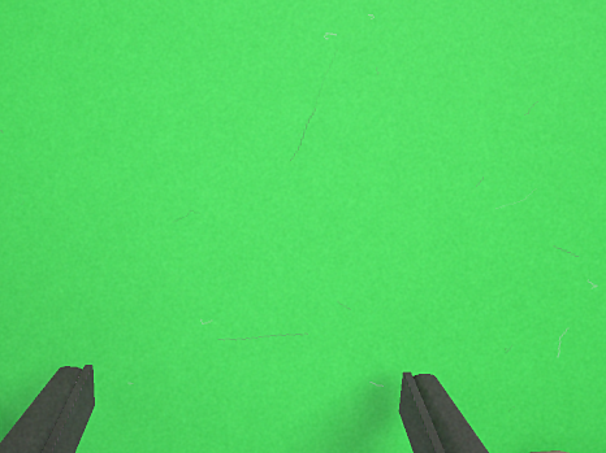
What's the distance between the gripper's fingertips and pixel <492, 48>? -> 9.7 centimetres
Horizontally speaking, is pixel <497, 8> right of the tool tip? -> Yes
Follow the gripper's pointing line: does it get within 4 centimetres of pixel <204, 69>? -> No
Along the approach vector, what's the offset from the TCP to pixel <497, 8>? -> 1.4 centimetres
